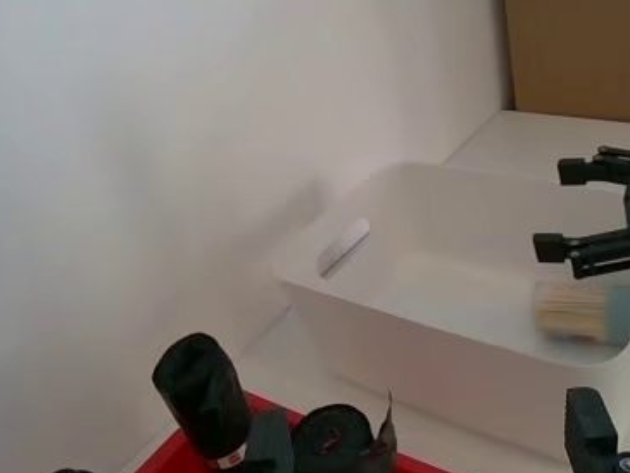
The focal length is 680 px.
The distance between the lens and the white box seen at [415, 342] is 489 mm.
From the lens, the spot at [487, 152] is about 869 mm away.
The camera is separated from the spot at [116, 133] by 533 mm.
The direct distance between the white box seen at [415, 342] and the spot at [30, 28] works out to 338 mm.
